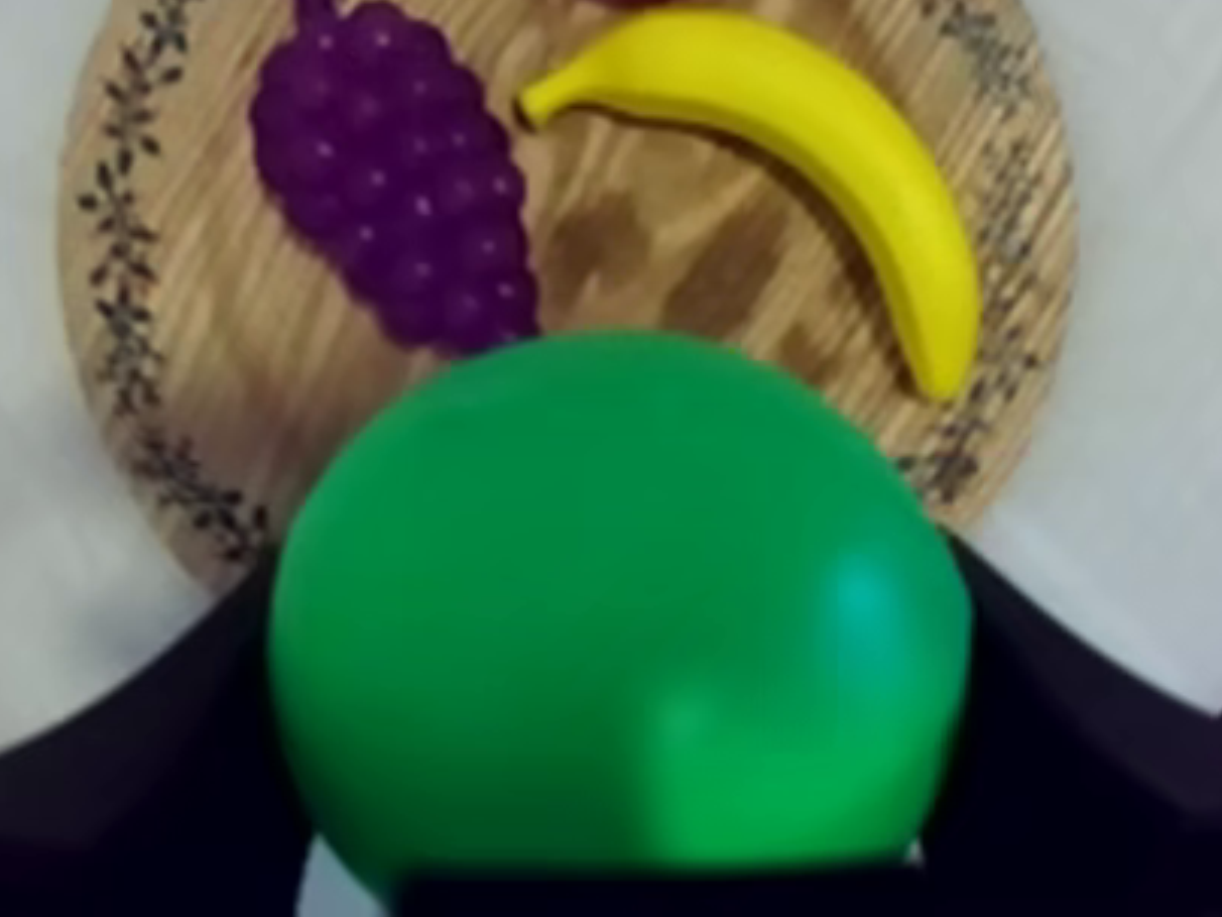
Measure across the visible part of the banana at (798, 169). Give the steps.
True size ≈ 13.9 cm
Edges: (605, 37), (979, 293)
Size in the image = sqrt((979 - 605)^2 + (293 - 37)^2) = 453 px
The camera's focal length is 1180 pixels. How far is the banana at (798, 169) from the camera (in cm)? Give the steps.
Distance from the camera = focal length * true size / size in the image = 1180 * 13.9 / 453 = 36.2 cm
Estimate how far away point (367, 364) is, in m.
0.374
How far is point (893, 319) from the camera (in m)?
0.374
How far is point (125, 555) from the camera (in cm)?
37.6
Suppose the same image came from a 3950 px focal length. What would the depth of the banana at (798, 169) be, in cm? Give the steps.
Distance from the camera = focal length * true size / size in the image = 3950 * 13.9 / 453 = 121.2 cm
